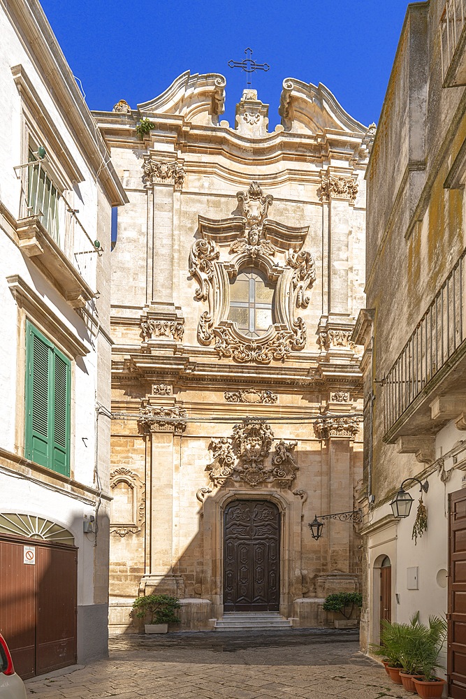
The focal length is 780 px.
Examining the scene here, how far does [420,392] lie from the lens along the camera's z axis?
8.20 meters

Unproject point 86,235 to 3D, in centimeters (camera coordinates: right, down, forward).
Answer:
(-248, -193, 1324)

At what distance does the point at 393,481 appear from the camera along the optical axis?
1197cm

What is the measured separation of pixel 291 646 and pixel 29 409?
8.81 m

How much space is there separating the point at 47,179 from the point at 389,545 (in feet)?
24.8

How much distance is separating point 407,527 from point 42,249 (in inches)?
243

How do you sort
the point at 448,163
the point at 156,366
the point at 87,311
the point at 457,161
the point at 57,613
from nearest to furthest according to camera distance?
the point at 457,161 → the point at 448,163 → the point at 57,613 → the point at 87,311 → the point at 156,366

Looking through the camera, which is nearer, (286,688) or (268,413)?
(286,688)

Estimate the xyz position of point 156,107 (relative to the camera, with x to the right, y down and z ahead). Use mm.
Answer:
(-2223, -6981, 22656)

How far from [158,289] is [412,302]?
11.8 metres

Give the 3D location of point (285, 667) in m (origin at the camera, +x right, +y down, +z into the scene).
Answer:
(0.79, 4.77, 11.74)

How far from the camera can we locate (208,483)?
21.1 metres

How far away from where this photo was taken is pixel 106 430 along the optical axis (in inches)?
557

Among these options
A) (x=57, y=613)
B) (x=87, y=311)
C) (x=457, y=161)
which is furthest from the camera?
(x=87, y=311)

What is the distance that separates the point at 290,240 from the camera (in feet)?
75.9

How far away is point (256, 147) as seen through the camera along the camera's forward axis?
23.5 meters

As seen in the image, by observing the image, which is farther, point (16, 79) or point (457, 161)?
point (16, 79)

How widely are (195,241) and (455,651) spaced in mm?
16061

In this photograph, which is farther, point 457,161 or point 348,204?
point 348,204

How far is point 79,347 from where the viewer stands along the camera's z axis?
486 inches

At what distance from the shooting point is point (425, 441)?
9.50 metres

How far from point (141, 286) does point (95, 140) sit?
8.30 m

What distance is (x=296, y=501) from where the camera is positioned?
21.4 meters
